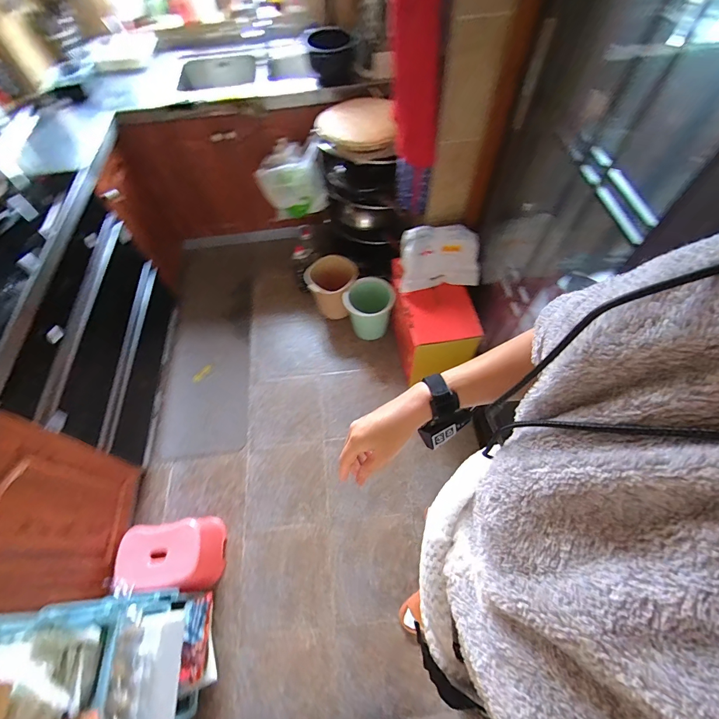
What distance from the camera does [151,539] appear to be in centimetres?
119.8

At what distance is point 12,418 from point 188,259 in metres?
1.09

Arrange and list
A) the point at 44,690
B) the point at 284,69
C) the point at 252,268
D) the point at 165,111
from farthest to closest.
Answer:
the point at 252,268, the point at 284,69, the point at 165,111, the point at 44,690

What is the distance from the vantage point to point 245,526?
1.38m

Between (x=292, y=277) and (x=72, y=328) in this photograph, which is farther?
(x=292, y=277)

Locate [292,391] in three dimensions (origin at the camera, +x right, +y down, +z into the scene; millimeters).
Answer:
(-315, 153, 1663)

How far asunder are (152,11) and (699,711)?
2.42 m

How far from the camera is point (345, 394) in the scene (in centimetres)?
165.2

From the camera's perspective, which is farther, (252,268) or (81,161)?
(252,268)

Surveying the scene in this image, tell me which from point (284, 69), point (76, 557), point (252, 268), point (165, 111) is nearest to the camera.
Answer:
point (76, 557)

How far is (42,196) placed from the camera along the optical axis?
1497mm

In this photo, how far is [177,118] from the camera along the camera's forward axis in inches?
56.58

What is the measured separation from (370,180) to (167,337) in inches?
46.71

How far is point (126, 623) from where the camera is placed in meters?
0.89

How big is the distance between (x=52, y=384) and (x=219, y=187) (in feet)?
3.97

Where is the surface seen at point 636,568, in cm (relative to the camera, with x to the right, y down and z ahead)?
(14.8, 11.2, 18.9)

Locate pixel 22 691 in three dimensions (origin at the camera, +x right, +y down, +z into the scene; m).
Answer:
(-0.632, 0.622, 0.661)

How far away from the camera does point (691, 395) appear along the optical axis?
18.0cm

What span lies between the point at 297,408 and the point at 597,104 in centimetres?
174.2

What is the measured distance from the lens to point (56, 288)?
1066 mm

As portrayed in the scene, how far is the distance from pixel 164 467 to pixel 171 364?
18.80 inches

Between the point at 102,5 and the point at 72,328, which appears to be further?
the point at 102,5

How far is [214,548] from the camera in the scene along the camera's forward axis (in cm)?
128.9
